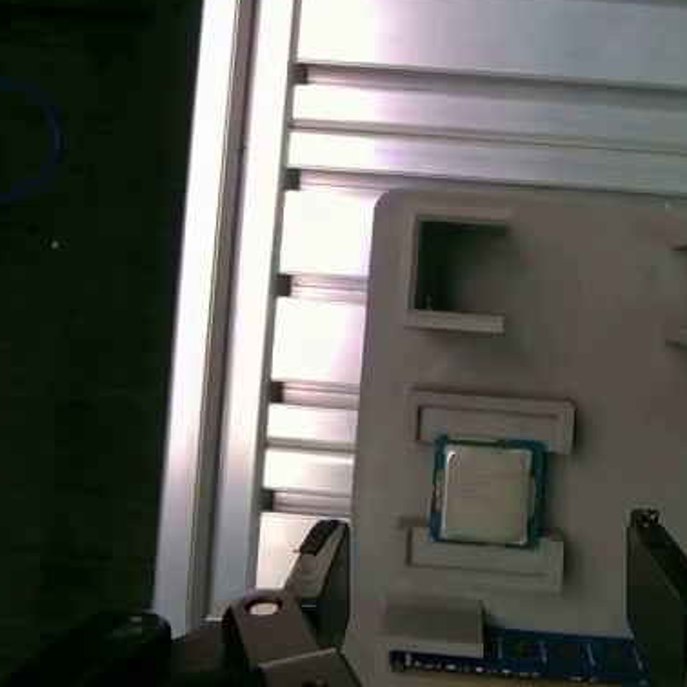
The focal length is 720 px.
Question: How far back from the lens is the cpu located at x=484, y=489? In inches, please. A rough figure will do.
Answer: Roughly 10 in.

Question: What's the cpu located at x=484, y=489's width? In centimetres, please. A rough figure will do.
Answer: I'd say 4 cm.

